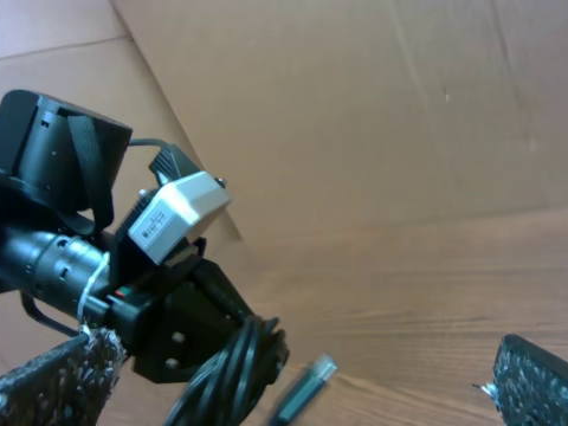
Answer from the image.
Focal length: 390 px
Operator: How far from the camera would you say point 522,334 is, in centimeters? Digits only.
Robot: 39.9
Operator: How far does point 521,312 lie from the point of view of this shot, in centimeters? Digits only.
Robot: 42.6
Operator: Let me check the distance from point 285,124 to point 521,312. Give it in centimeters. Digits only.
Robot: 57.9
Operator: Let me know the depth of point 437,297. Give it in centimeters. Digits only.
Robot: 51.9
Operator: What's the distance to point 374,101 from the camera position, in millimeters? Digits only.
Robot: 677
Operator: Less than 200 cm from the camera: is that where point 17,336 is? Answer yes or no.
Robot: yes
